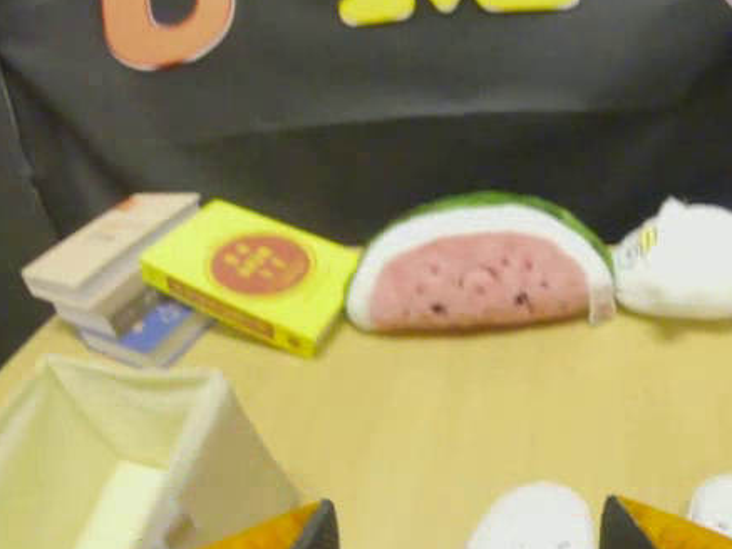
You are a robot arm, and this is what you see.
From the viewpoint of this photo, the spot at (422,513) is 394 mm away.
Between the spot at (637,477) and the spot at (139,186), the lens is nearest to the spot at (637,477).
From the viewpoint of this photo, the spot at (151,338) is 650 mm away.
